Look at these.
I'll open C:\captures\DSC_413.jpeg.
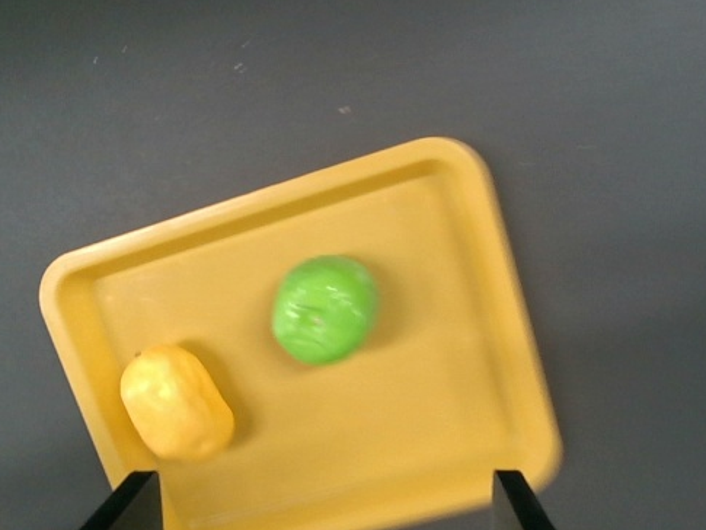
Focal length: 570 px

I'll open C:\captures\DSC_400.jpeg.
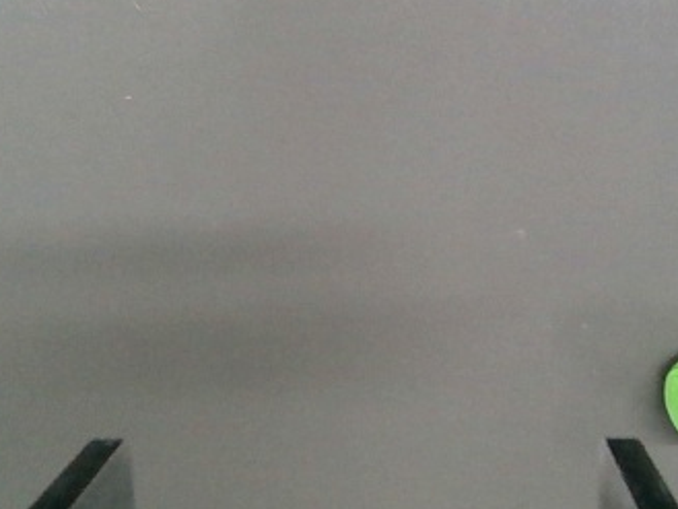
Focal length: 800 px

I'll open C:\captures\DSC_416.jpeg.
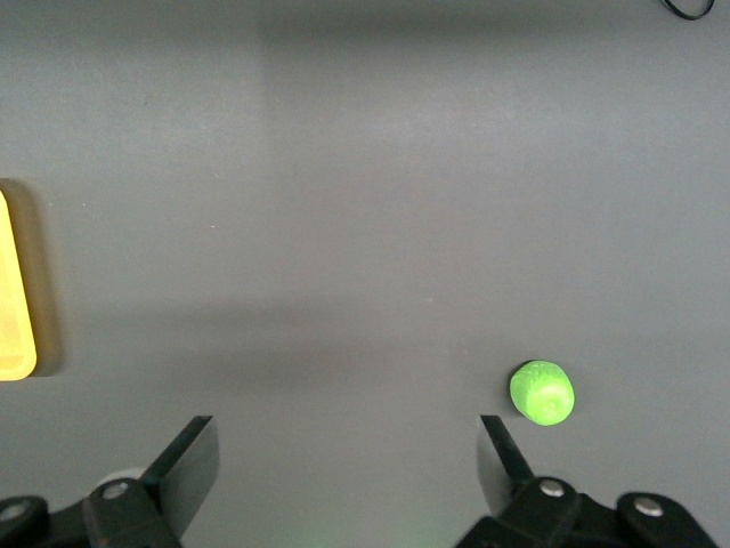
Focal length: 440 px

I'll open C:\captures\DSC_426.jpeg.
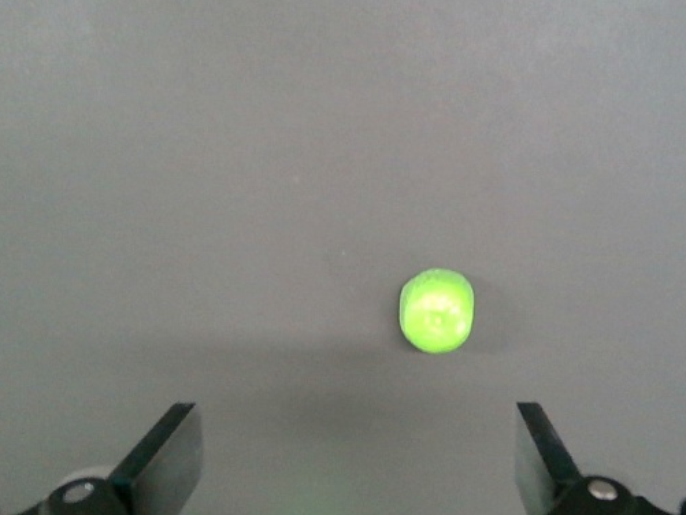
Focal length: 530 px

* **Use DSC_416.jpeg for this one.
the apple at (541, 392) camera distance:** 53.3 centimetres
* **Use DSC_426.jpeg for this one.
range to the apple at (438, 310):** 45.7 centimetres
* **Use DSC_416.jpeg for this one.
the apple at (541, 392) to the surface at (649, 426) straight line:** 21.4 centimetres
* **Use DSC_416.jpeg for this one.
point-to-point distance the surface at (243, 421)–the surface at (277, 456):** 7.0 centimetres
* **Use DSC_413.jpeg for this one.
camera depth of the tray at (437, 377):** 41.8 centimetres
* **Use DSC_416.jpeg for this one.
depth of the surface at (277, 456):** 62.6 centimetres
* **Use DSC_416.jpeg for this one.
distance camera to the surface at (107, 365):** 59.9 centimetres
